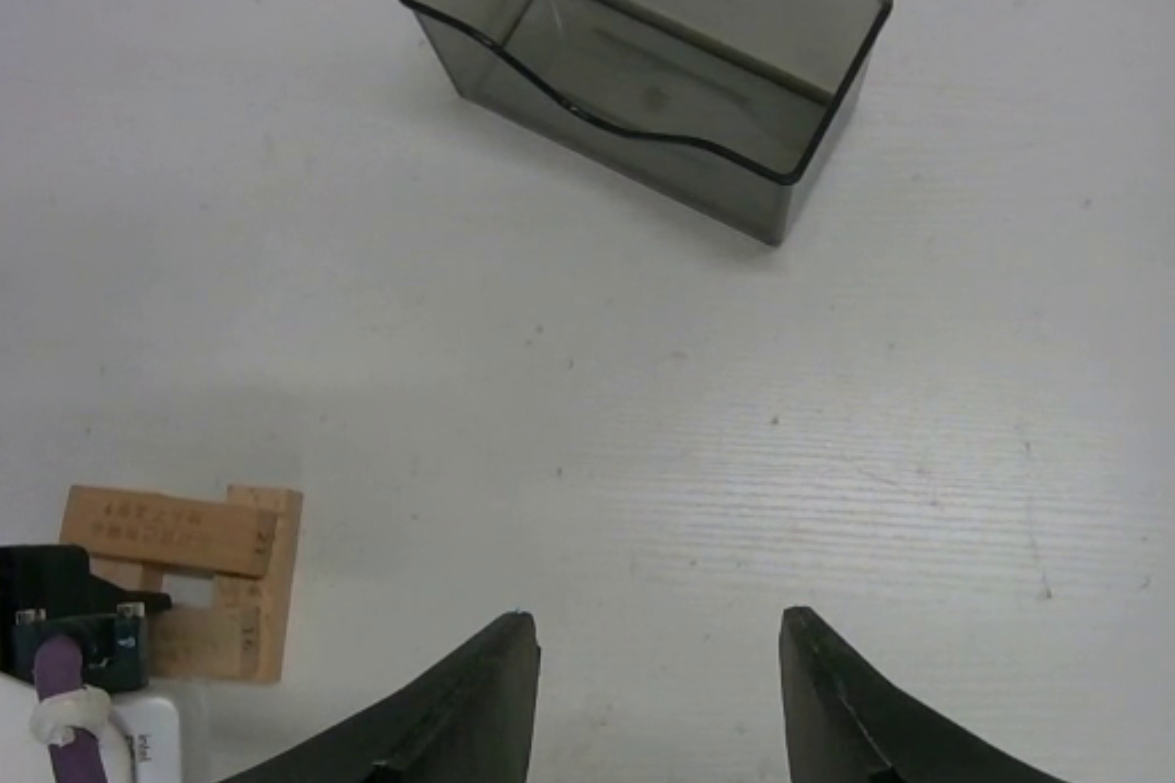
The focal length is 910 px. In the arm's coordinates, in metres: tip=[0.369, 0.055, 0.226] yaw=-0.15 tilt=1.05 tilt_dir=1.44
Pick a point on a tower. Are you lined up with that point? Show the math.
Tower: at (193, 571)
Spot straight below the gripper: (696, 656)
Error right in the picture ≈ -0.194 m
Error up in the picture ≈ 0.033 m
Picture right, in the arm's axes = (cos(yaw), sin(yaw)) = (cos(-0.15), sin(-0.15)) = (0.989, -0.149)
Picture up, in the arm's axes = (-sin(yaw), cos(yaw)) = (0.149, 0.989)
Move = error right × picture right + error up × picture up = -0.194 × (0.989, -0.149) + 0.033 × (0.149, 0.989) = (-0.187, 0.062) m
Target = tip + move = (0.369, 0.055) + (-0.187, 0.062) = (0.182, 0.117) m
Length of the move = √((-0.187)² + 0.062²) = 0.197 m
Lined up (within 0.02 m)? 0.197 ≥ 0.02, so no
